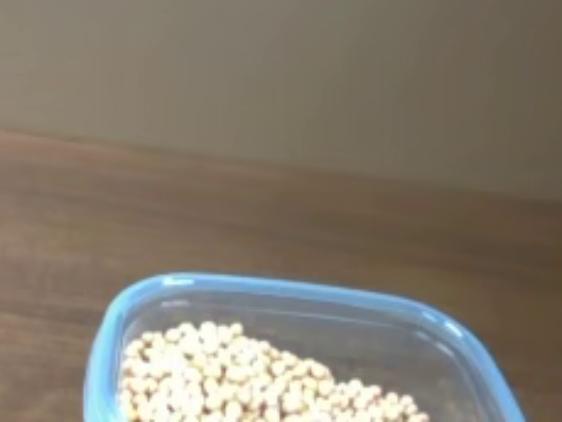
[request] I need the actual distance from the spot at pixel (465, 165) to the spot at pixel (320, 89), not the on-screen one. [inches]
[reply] 5.6 inches
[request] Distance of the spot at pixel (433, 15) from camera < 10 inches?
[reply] no
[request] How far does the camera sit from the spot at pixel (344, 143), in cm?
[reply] 64.6 centimeters
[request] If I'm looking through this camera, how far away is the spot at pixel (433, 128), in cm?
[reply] 64.9 centimeters
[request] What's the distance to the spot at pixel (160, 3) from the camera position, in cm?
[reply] 57.5 centimeters
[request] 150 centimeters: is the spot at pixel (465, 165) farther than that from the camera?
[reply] no
